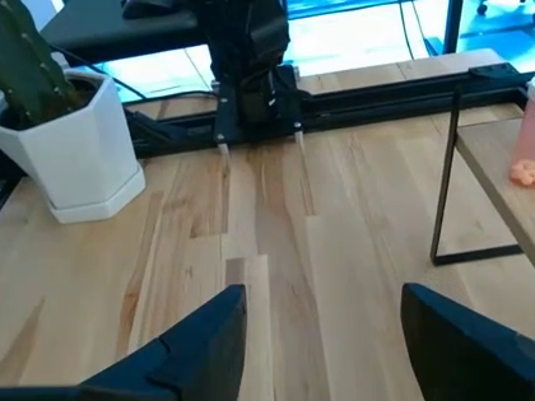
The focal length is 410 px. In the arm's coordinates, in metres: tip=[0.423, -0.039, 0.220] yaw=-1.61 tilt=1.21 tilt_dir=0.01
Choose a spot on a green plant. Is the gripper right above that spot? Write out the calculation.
Green plant: at (15, 61)
Going straight down, the gripper lands: below the image
Error right in the image ≈ -0.280 m
Error up in the image ≈ 0.326 m
Image right, in the arm's axes = (cos(yaw), sin(yaw)) = (cos(-1.61), sin(-1.61)) = (-0.039, -0.999)
Image up, in the arm's axes = (-sin(yaw), cos(yaw)) = (0.999, -0.039)
Move = error right × image right + error up × image up = -0.280 × (-0.039, -0.999) + 0.326 × (0.999, -0.039) = (0.337, 0.267) m
Goal = tip + move = (0.423, -0.039) + (0.337, 0.267) = (0.760, 0.228) m
Length of the move = √(0.337² + 0.267²) = 0.430 m
Lined up (within 0.02 m)? 0.430 ≥ 0.02, so no
